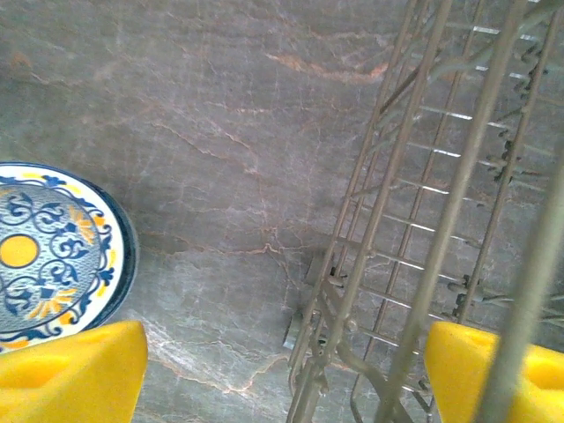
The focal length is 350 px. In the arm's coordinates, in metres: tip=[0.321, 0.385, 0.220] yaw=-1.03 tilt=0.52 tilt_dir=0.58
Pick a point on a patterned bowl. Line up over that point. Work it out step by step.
Patterned bowl: at (69, 259)
Where the gripper would land: (291, 265)
Offset right in the picture: about -0.168 m
Offset up in the picture: about 0.008 m
Picture right, in the arm's axes = (cos(yaw), sin(yaw)) = (cos(-1.03), sin(-1.03)) = (0.515, -0.857)
Picture up, in the arm's axes = (-sin(yaw), cos(yaw)) = (0.857, 0.515)
Move = offset right * picture right + offset up * picture up = -0.168 * (0.515, -0.857) + 0.008 * (0.857, 0.515) = (-0.080, 0.148) m
Goal = tip + move = (0.321, 0.385) + (-0.080, 0.148) = (0.241, 0.533) m
Length of the move = sqrt((-0.080)^2 + 0.148^2) = 0.168 m
Lined up before the move (within 0.02 m)? 0.168 >= 0.02, so no
